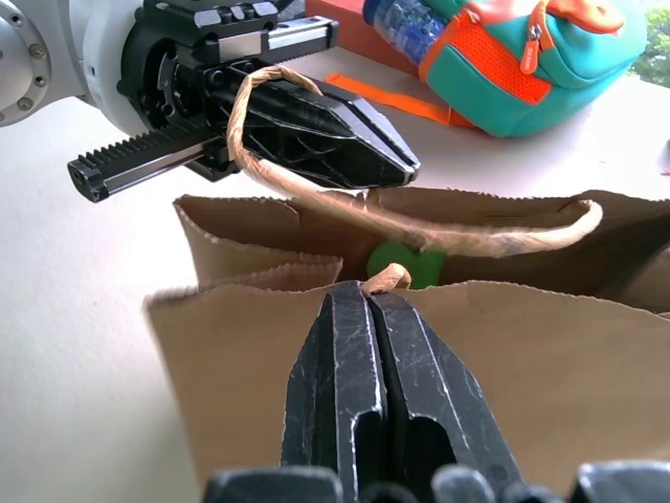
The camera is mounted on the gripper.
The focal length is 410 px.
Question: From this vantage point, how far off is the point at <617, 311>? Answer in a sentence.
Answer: The point at <617, 311> sits about 4.8 inches away.

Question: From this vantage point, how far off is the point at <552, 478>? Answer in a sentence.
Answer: The point at <552, 478> sits about 5.6 inches away.

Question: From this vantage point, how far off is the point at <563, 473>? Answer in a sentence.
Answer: The point at <563, 473> sits about 5.6 inches away.

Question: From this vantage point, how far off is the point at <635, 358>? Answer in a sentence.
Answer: The point at <635, 358> sits about 5.1 inches away.

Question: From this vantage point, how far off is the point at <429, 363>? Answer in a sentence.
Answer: The point at <429, 363> sits about 2.6 inches away.

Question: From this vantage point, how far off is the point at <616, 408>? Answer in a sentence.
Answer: The point at <616, 408> sits about 5.5 inches away.

